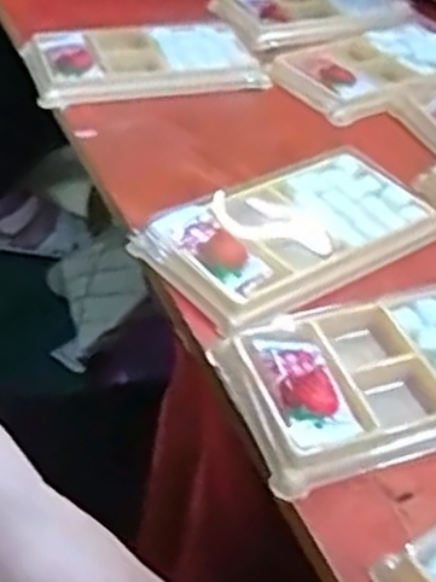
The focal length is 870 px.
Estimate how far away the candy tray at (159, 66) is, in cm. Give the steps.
Edges: (30, 75), (251, 53)
True span: about 13.7 cm
Apparent span = sqrt((251 - 30)^2 + (75 - 53)^2) = 222 px
Distance = focal length * true span / apparent span = 870 * 13.7 / 222 = 53.7 cm
